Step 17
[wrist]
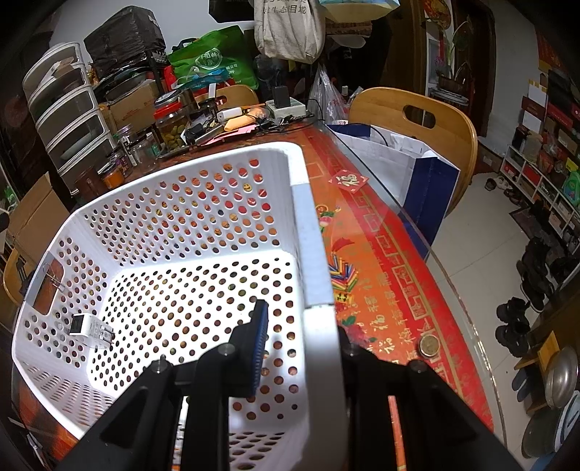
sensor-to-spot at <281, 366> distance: 16 centimetres
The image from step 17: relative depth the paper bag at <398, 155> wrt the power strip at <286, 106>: -17 centimetres
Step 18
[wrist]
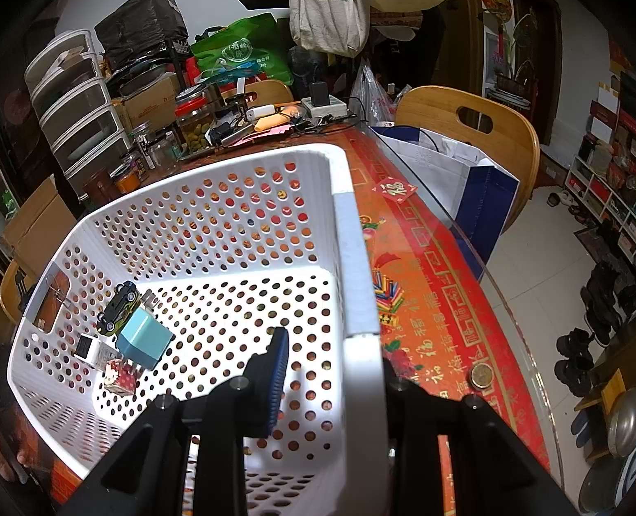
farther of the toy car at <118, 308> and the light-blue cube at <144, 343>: the toy car
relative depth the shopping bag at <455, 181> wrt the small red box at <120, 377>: 26 centimetres
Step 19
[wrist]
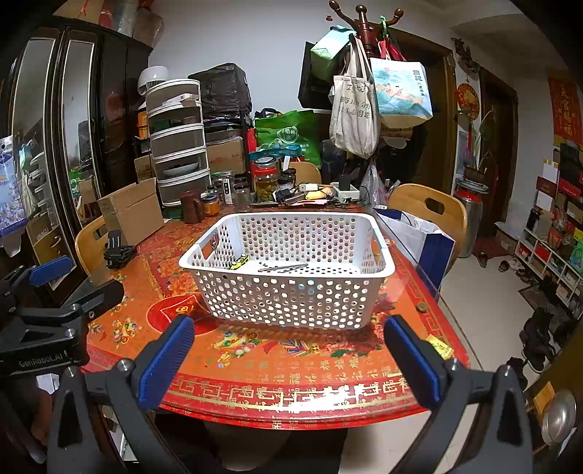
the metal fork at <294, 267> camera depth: 49 centimetres
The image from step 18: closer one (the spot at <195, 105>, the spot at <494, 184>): the spot at <494, 184>
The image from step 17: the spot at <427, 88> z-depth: 129 centimetres
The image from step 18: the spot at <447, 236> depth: 27 centimetres
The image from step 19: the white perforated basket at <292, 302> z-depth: 30 centimetres
